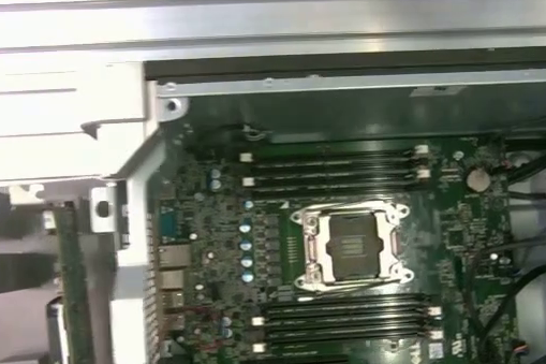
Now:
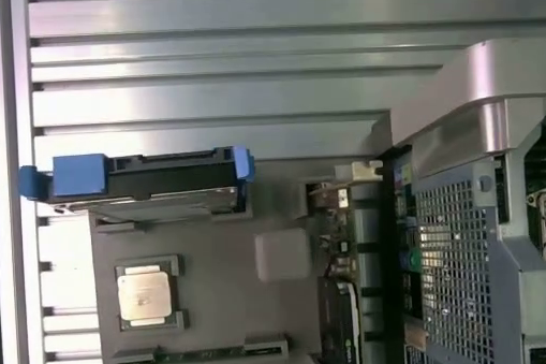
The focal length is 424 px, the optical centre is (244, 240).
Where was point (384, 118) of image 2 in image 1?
hidden
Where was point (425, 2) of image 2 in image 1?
[201, 18]
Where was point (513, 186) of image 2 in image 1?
[134, 211]
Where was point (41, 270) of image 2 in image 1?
out of view
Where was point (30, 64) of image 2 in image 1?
out of view
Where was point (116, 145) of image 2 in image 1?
out of view
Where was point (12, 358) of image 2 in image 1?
out of view
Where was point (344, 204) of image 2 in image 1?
[51, 225]
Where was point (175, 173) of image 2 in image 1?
out of view
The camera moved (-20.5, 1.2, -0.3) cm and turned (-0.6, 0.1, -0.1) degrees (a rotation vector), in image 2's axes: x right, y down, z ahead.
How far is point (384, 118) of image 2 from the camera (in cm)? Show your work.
Match in image 1: hidden, so can't triangulate
Estimated depth: about 33.9 cm
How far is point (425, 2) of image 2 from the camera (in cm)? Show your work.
Match in image 1: (201, 18)
Lens distortion: small
Corrected for the turn = (201, 18) rotated by (0.6, -0.1, 0.1) degrees = (200, 12)
Shift in x = 200 - 425 = -225 px
Pixels from centre = 200 - 244 = -44 px
Depth = (focal length * move right - pixels from centre * move ahead) / shift = (424 * (-20.5) - (-44) * (-0.3)) / (-225) = (-8692 - 13.2) / (-225) = -8705.2 / (-225) = 38.7 cm
